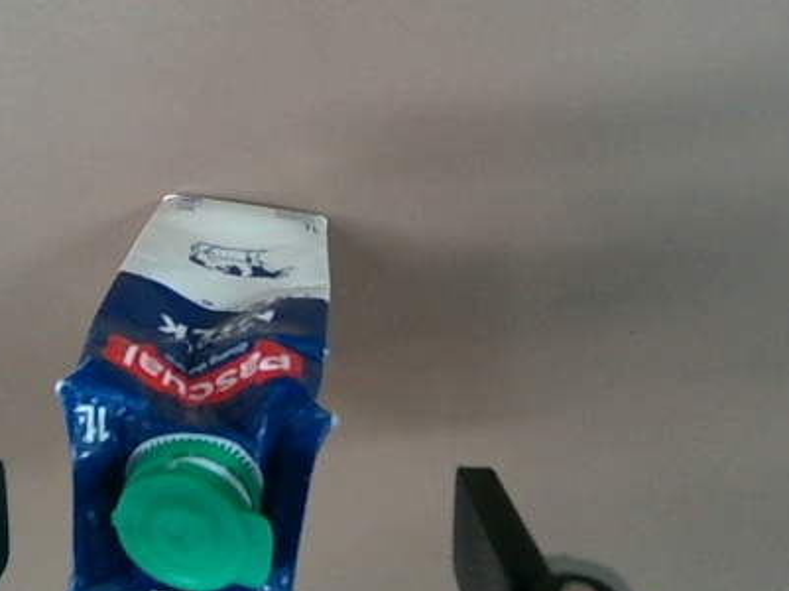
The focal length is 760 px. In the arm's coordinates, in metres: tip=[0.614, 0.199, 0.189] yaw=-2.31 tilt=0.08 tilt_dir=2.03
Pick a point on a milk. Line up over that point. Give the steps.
Milk: at (195, 402)
Going straight down, the gripper lands at: (238, 485)
Offset right in the image ≈ -0.011 m
Offset up in the image ≈ 0.010 m
Image right, in the arm's axes = (cos(yaw), sin(yaw)) = (cos(-2.31), sin(-2.31)) = (-0.674, -0.739)
Image up, in the arm's axes = (-sin(yaw), cos(yaw)) = (0.739, -0.674)
Move = offset right * image right + offset up * image up = -0.011 * (-0.674, -0.739) + 0.010 * (0.739, -0.674) = (0.015, 0.001) m
Goal = tip + move = (0.614, 0.199) + (0.015, 0.001) = (0.629, 0.200) m
Distance to move = sqrt(0.015^2 + 0.001^2) = 0.015 m
Lined up before the move (within 0.02 m)? 0.015 < 0.02, so yes
